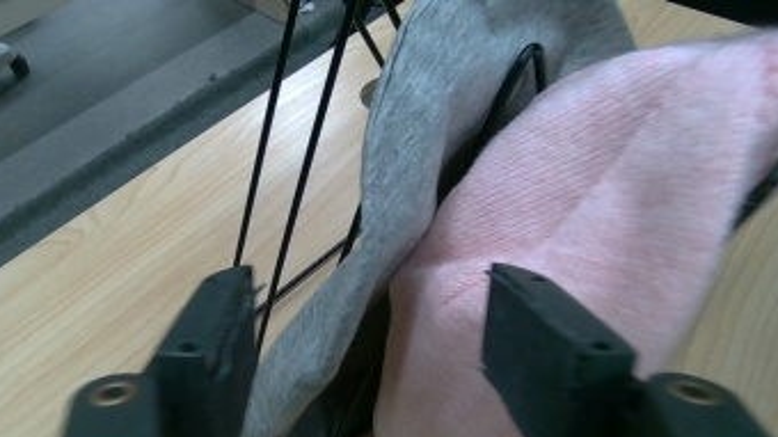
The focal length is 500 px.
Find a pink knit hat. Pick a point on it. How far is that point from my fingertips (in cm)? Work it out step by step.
Where the fingertips would meet: pixel (363, 307), depth: about 11.4 cm
Pink knit hat: pixel (593, 200), depth: about 11.1 cm
Ahead = object depth - fingertip depth = 11.1 - 11.4 = -0.3 cm
Right of the fingertips: about 5.1 cm
Down from the fingertips: about -2.4 cm
Distance = sqrt(ahead^2 + right^2 + down^2) = sqrt((-0.3)^2 + 5.1^2 + (-2.4)^2) = 5.6 cm
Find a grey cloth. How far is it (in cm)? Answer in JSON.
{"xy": [463, 37], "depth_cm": 11.9}
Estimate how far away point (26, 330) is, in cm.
31.1
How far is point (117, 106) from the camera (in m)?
1.384
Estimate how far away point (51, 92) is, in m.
1.451
